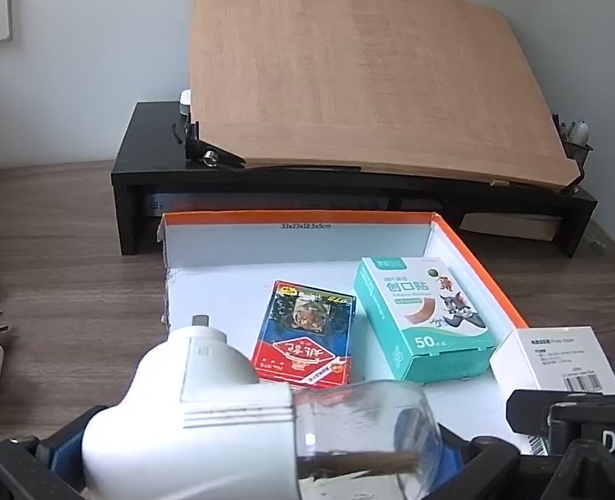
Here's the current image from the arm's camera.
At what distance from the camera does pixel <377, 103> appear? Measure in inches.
15.0
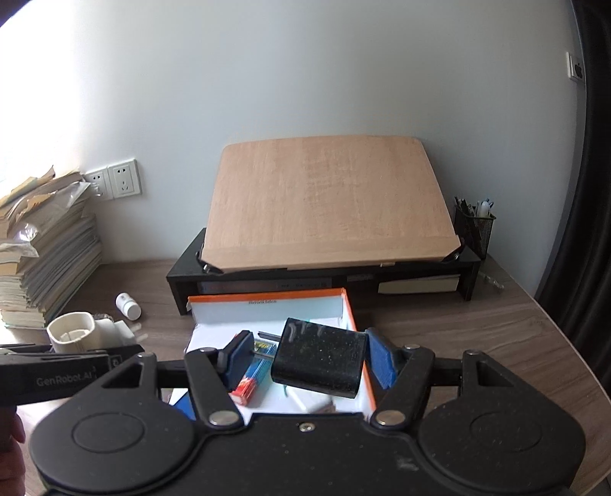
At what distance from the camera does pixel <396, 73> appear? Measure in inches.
16.8
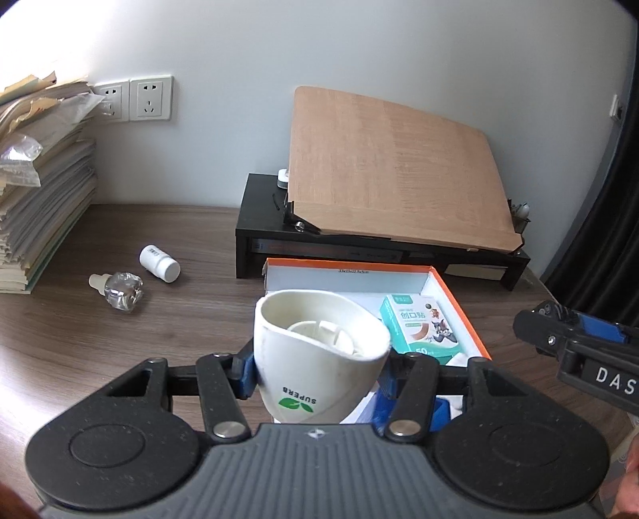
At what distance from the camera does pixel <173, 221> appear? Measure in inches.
17.8
